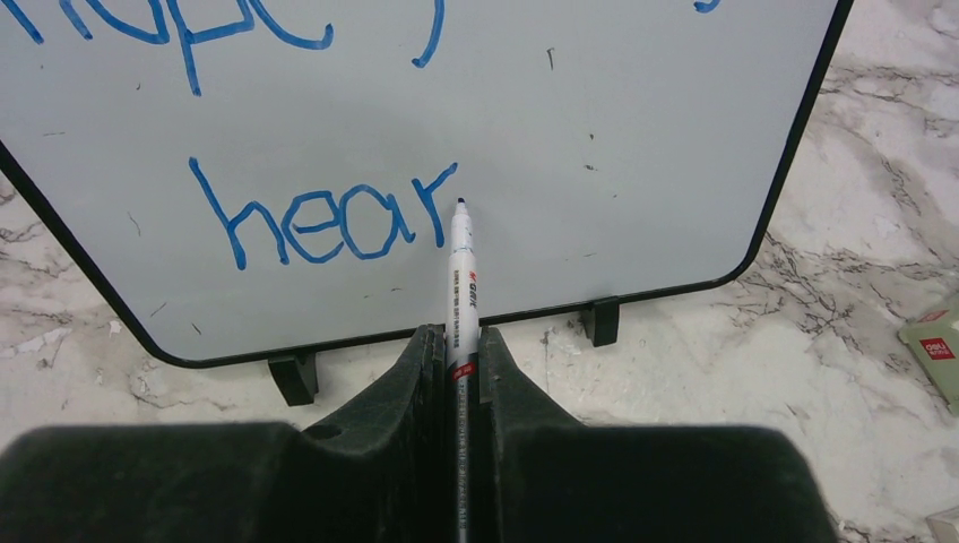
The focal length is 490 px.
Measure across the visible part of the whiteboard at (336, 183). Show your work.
Actual size ≈ 29.8 cm
Endpoints: (14, 183), (780, 183)
Apparent size = 780 - 14 = 766 px
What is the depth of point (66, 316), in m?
0.260
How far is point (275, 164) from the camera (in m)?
0.179
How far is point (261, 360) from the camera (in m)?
0.244
